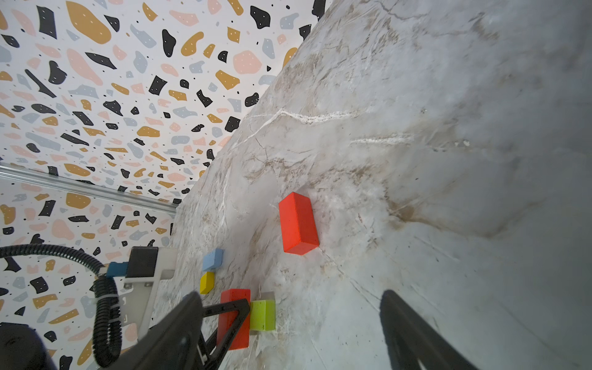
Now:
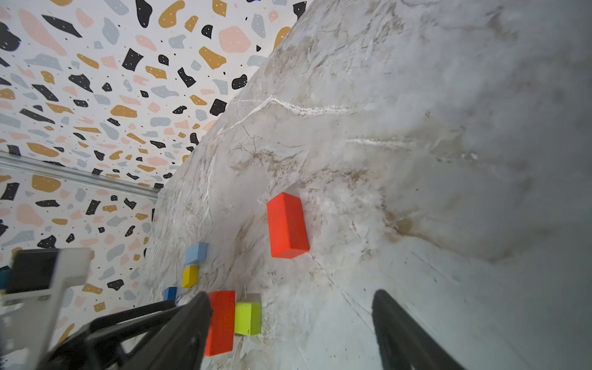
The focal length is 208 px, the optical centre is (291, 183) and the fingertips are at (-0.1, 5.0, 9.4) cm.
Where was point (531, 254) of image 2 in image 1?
[524, 226]
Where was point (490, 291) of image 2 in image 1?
[488, 264]
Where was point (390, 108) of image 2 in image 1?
[389, 109]
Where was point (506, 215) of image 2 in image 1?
[498, 193]
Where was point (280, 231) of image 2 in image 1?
[291, 228]
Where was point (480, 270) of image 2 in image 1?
[478, 246]
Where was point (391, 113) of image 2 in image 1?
[390, 113]
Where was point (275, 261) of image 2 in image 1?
[288, 258]
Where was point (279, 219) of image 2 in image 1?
[290, 217]
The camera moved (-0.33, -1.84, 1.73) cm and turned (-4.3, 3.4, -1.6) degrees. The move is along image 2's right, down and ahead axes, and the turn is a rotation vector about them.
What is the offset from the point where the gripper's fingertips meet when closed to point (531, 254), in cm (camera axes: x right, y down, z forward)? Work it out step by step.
In image 1: (524, 226)
Lens distortion: small
With the camera's turn undone = (524, 226) rotated by (4.3, -3.4, 1.6) degrees = (494, 214)
Disparity in y = 214 − 254 = -40 px
Pixels from centre = 214 − 183 = 31 px
Depth = (focal length × move down − pixels from centre × move ahead) ÷ disparity = (208 × (-1.84) − 31 × 1.73) ÷ (-40) = (-382.72 − 53.63) ÷ (-40) = -436.35 ÷ (-40) = 10.9 cm
Right of the camera ≈ 12.6 cm
Down from the camera ≈ 3.5 cm
Offset = (right, down, depth) − fingertips = (12.6, 3.5, 10.9) − (-0.1, 5.0, 9.4) = (12.7, -1.5, 1.5) cm
Would closing now pinch that exact spot? no
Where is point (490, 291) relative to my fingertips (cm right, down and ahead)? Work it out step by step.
In image 1: (488, 264)
Lens distortion: small
With the camera's turn undone = (488, 264) rotated by (4.3, -3.4, 1.6) degrees = (459, 248)
Disparity in y = 248 − 291 = -43 px
Pixels from centre = 248 − 183 = 65 px
Depth = (focal length × move down − pixels from centre × move ahead) ÷ disparity = (208 × (-1.84) − 65 × 1.73) ÷ (-43) = (-382.72 − 112.45) ÷ (-43) = -495.17 ÷ (-43) = 11.5 cm
Right of the camera ≈ 11.0 cm
Down from the camera ≈ 5.6 cm
Offset = (right, down, depth) − fingertips = (11.0, 5.6, 11.5) − (-0.1, 5.0, 9.4) = (11.1, 0.6, 2.1) cm
Would closing now pinch that exact spot? no
